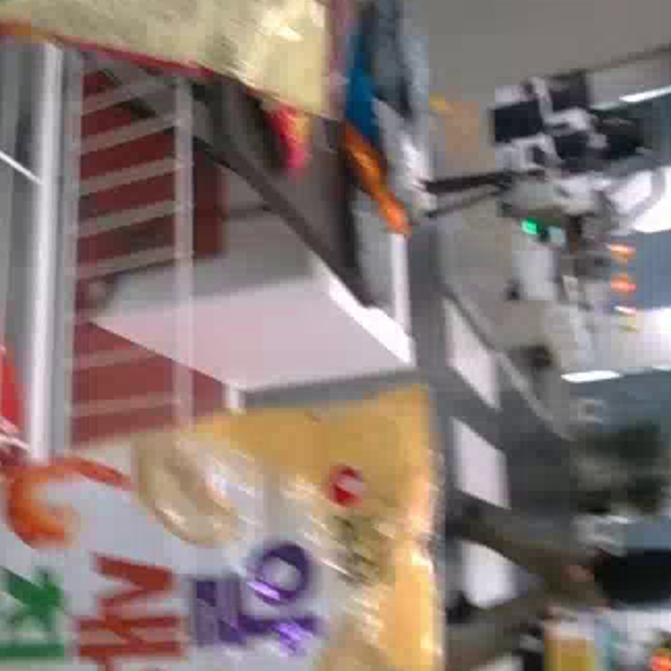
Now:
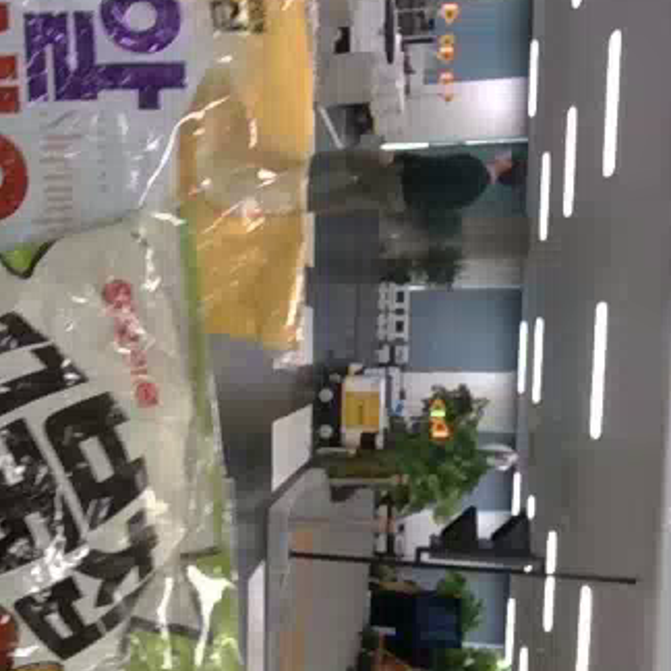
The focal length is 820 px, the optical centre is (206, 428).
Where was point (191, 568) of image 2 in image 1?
out of view
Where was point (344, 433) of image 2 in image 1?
out of view
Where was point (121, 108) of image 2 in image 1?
[265, 651]
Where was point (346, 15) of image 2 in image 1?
[513, 266]
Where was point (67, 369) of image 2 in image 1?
out of view
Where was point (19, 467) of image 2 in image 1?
out of view
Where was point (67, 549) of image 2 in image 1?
out of view
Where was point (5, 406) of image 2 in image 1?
out of view
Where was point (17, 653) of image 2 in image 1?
out of view
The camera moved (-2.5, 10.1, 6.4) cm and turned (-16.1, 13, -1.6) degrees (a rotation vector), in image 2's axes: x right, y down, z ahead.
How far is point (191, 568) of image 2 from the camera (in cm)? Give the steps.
In image 1: out of view, so can't triangulate
Depth ≈ 26.5 cm
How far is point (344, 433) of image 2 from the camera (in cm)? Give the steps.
In image 1: out of view, so can't triangulate
Depth ≈ 732.5 cm
